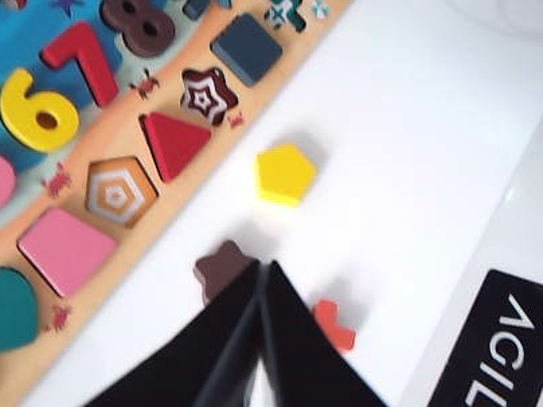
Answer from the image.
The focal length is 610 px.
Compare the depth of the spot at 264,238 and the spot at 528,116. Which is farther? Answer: spot at 528,116
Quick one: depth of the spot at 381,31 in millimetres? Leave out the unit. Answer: 403
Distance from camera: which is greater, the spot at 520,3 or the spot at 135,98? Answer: spot at 520,3
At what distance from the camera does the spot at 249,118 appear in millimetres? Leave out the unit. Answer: 347
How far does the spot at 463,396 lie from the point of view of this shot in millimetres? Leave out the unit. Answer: 364
